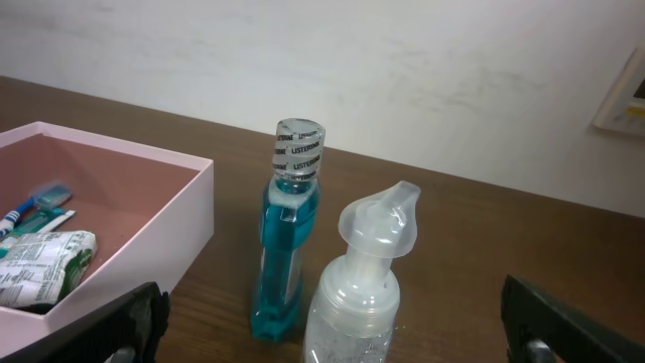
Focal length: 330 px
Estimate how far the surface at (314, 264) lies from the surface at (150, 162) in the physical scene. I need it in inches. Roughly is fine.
8 inches
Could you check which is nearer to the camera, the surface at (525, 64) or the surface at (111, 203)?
the surface at (111, 203)
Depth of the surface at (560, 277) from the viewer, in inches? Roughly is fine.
16 inches
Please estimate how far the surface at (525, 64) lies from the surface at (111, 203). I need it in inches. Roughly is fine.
25 inches
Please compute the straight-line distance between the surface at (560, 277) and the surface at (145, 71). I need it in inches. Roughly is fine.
30 inches
